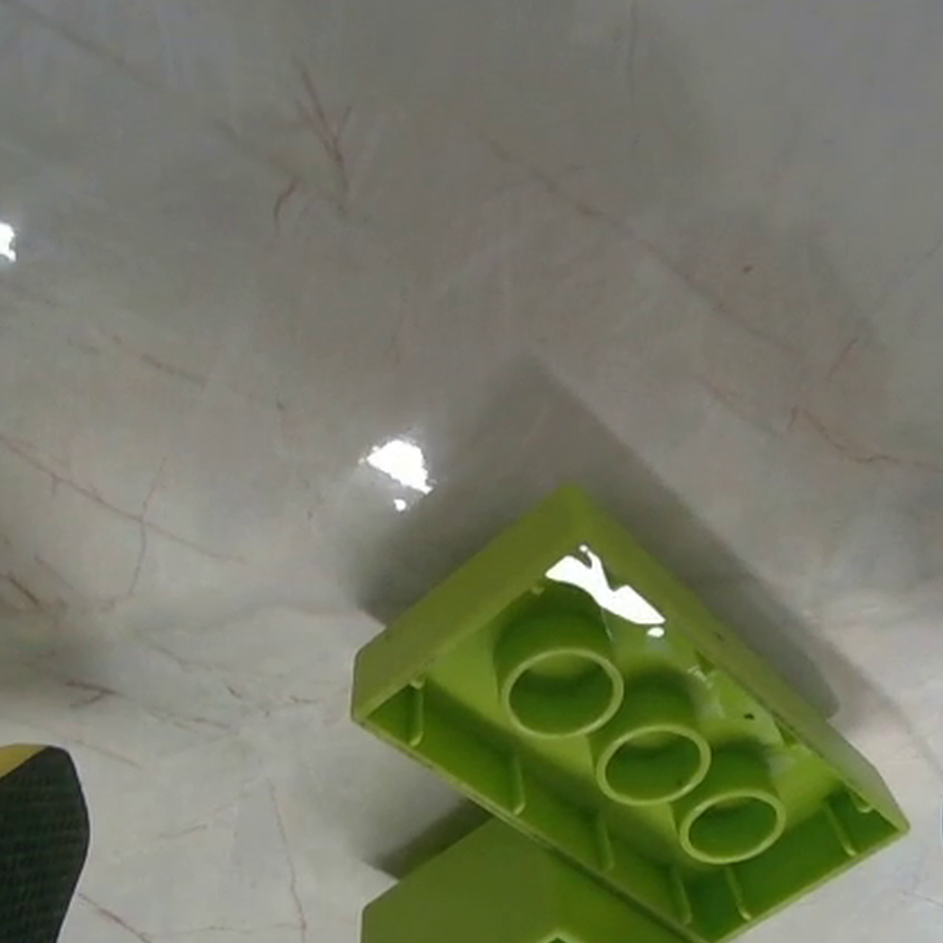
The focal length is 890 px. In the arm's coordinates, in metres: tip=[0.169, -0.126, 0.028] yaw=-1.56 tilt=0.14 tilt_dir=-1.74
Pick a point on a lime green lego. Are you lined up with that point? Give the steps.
Lime green lego: at (557, 678)
Spot straight below the gripper: (505, 739)
Offset right in the image ~ 0.005 m
Offset up in the image ~ 0.008 m
Image right, in the arm's axes = (cos(yaw), sin(yaw)) = (cos(-1.56), sin(-1.56)) = (0.011, -1.000)
Image up, in the arm's axes = (-sin(yaw), cos(yaw)) = (1.000, 0.011)
Move = offset right * image right + offset up * image up = 0.005 * (0.011, -1.000) + 0.008 * (1.000, 0.011) = (0.008, -0.005) m
New position = tip + move = (0.169, -0.126) + (0.008, -0.005) = (0.177, -0.131) m
Distance to move = sqrt(0.008**2 + (-0.005)**2) = 0.009 m
Lined up (within 0.02 m)? 0.009 < 0.02, so yes
